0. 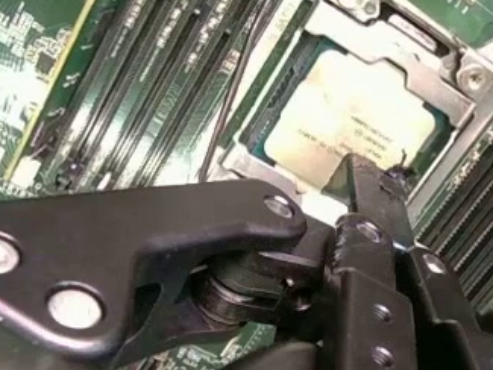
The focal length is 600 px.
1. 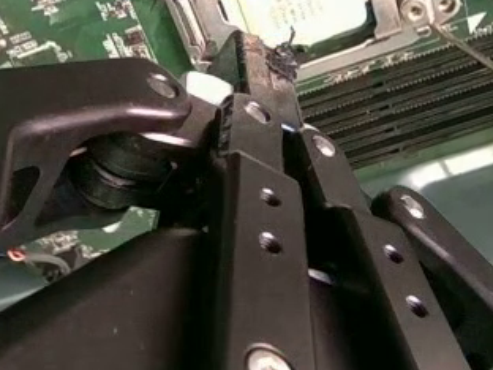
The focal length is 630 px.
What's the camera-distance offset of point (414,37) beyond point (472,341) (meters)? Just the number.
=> 0.112
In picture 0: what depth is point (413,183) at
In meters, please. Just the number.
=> 0.196
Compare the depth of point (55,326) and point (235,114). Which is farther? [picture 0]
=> point (235,114)
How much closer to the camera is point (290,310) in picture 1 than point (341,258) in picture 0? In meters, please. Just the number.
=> 0.030
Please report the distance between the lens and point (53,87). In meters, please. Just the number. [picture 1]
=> 0.095
